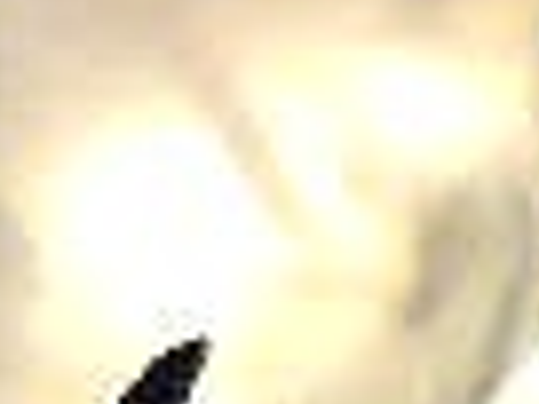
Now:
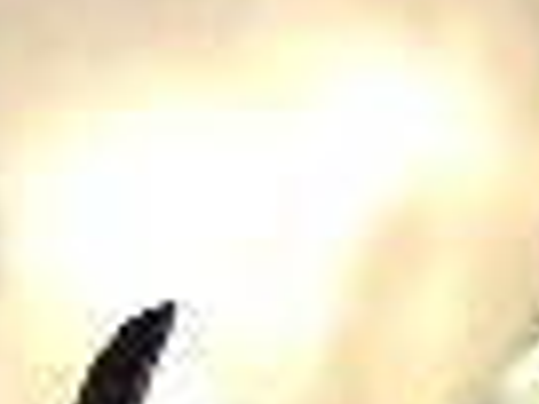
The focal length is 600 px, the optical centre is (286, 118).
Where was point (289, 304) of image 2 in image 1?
[246, 301]
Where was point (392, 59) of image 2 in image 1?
[338, 33]
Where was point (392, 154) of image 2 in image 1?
[350, 136]
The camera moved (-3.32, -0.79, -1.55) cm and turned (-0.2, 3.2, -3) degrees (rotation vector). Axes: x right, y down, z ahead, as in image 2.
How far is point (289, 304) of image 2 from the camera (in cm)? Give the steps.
Match in image 1: (246, 301)
Lens distortion: too large to triangulate
Depth by eye ≈ 24.4 cm
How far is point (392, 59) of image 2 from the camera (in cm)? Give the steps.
Match in image 1: (338, 33)
Lens distortion: small
Without the rotation = (338, 33) rotated by (0.2, -3.2, 3) degrees = (309, 33)
Disparity in x = 309 - 392 = -83 px
Pixels from centre = 309 - 286 = 23 px
Depth = (focal length × move right - pixels from centre × move ahead) / disparity = (600 × (-3.32) - 23 × (-1.55)) / (-83) = (-1992 - (-35.65)) / (-83) = -1956.35 / (-83) = 23.6 cm
